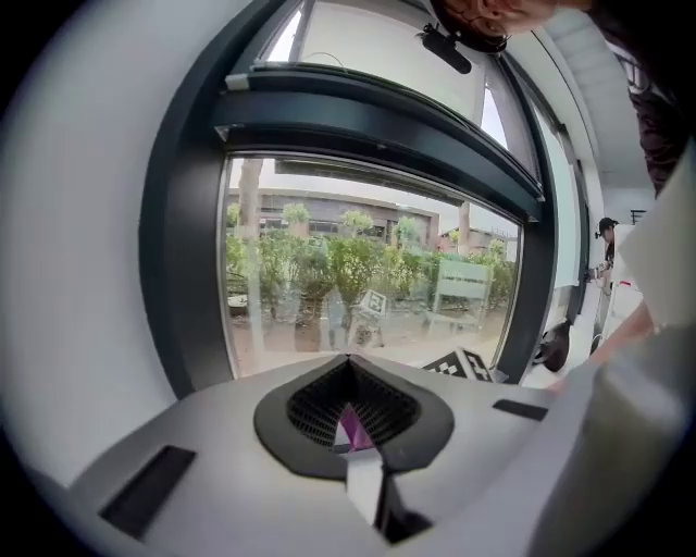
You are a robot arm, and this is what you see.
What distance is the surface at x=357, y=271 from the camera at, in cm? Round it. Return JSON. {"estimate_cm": 33}
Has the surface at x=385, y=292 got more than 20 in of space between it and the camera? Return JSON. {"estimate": false}
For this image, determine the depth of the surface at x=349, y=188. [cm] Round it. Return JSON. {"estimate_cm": 29}
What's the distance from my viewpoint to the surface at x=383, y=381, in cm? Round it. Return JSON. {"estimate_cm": 7}
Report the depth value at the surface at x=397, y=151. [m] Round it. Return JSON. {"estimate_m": 0.22}
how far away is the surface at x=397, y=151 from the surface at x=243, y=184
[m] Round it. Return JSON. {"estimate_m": 0.27}
